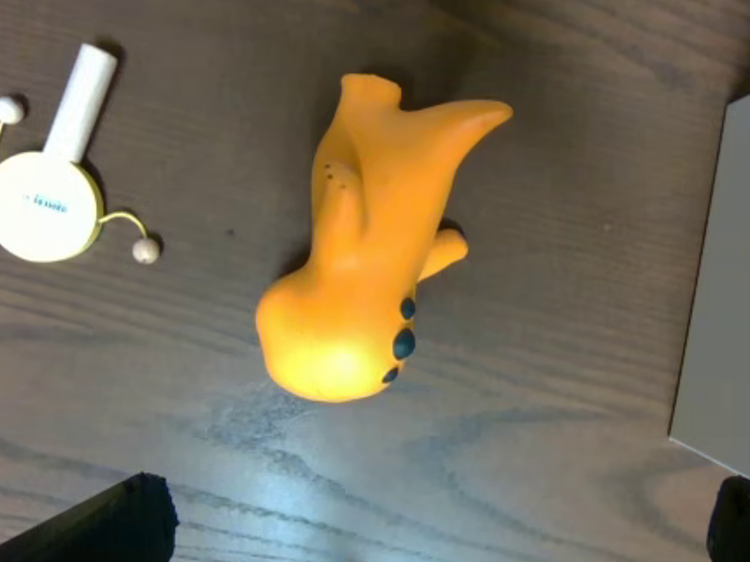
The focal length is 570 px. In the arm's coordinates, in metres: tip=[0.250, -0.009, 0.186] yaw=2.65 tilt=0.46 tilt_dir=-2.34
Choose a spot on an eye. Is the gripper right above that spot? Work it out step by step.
Eye: pixel (403, 340)
Where the gripper would land: (383, 382)
Error right in the picture: about 0.008 m
Error up in the picture: about 0.017 m
Picture right, in the arm's axes = (cos(yaw), sin(yaw)) = (cos(2.65), sin(2.65)) = (-0.882, 0.472)
Picture up, in the arm's axes = (-sin(yaw), cos(yaw)) = (-0.472, -0.882)
Move = error right * picture right + error up * picture up = 0.008 * (-0.882, 0.472) + 0.017 * (-0.472, -0.882) = (-0.015, -0.011) m
Target = tip + move = (0.250, -0.009) + (-0.015, -0.011) = (0.235, -0.020) m
Distance to move = sqrt((-0.015)^2 + (-0.011)^2) = 0.019 m
Lined up (within 0.02 m)? 0.019 < 0.02, so yes
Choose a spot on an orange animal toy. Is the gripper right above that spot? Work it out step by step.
Orange animal toy: pixel (337, 307)
Where the gripper would land: (383, 382)
Error right in the picture: about -0.019 m
Error up in the picture: about 0.031 m
Picture right, in the arm's axes = (cos(yaw), sin(yaw)) = (cos(2.65), sin(2.65)) = (-0.882, 0.472)
Picture up, in the arm's axes = (-sin(yaw), cos(yaw)) = (-0.472, -0.882)
Move = error right * picture right + error up * picture up = -0.019 * (-0.882, 0.472) + 0.031 * (-0.472, -0.882) = (0.002, -0.036) m
Target = tip + move = (0.250, -0.009) + (0.002, -0.036) = (0.252, -0.045) m
Distance to move = sqrt(0.002^2 + (-0.036)^2) = 0.036 m
Lined up (within 0.02 m)? 0.036 >= 0.02, so no
